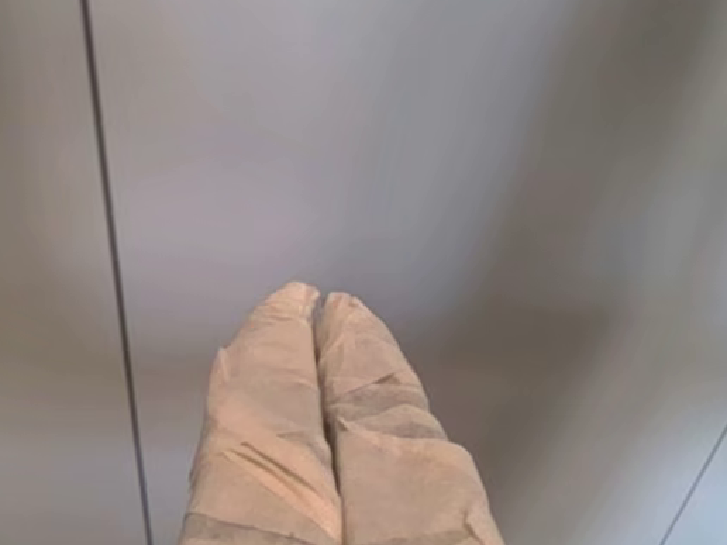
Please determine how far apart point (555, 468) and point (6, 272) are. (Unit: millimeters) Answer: Approximately 461 millimeters
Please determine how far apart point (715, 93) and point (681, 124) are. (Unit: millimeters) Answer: Approximately 23 millimeters
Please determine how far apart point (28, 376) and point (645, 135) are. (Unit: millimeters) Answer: Approximately 425 millimeters
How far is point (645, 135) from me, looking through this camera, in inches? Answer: Approximately 22.7 inches
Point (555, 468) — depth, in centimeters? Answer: Approximately 77.2 centimeters
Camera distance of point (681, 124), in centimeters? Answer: Approximately 57.5 centimeters
